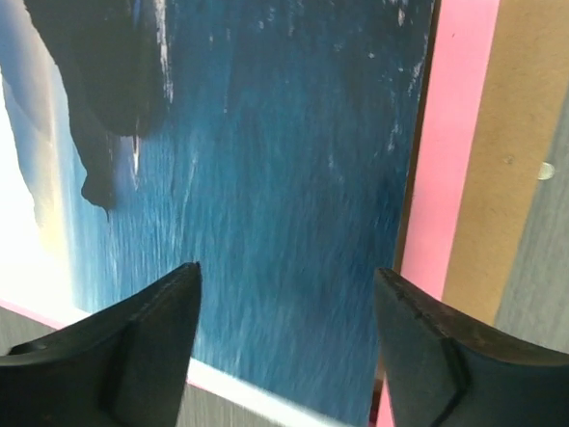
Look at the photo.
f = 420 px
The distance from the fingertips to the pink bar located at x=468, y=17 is 119 millimeters.
